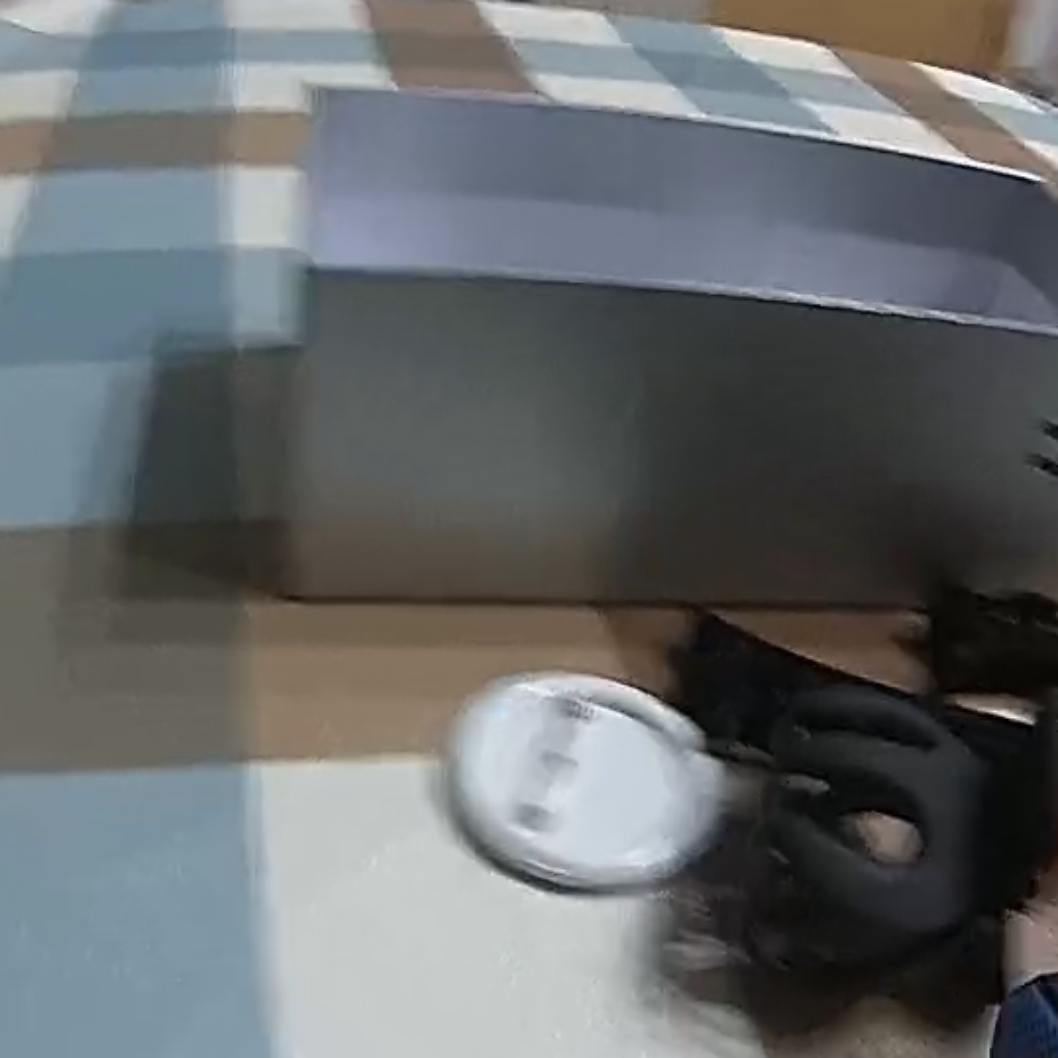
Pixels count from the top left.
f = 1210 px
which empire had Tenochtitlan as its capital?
Tenochtitlan was the capital of the Aztec Empire.
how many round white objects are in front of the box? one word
One
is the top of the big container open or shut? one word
Open
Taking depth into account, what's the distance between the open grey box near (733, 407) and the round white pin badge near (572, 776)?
6.6 centimeters.
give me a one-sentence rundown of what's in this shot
A blurry view of an open grey box on a checked cloth, with a round white object and a black gripper-like mechanism in front of it.
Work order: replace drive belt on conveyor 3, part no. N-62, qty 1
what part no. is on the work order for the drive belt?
Part no. N-62
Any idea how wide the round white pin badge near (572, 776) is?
4.4 centimeters.
